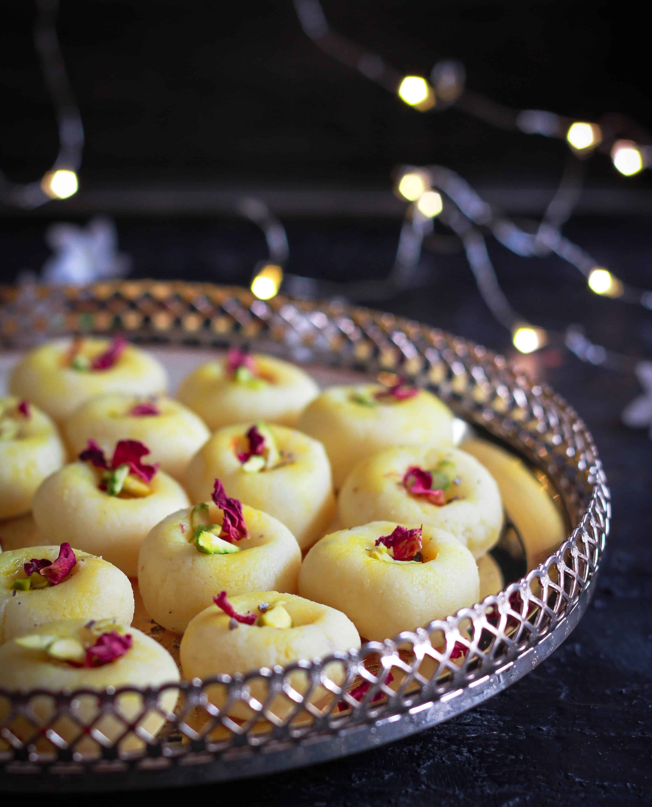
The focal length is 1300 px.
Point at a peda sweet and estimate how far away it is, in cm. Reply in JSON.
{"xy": [390, 576], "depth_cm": 28.8}
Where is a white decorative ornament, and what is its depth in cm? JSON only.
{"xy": [84, 253], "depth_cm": 57.0}
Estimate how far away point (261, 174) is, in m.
0.702
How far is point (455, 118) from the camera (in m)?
0.688
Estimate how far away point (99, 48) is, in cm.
64.8
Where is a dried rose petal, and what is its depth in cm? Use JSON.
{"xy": [230, 515], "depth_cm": 30.1}
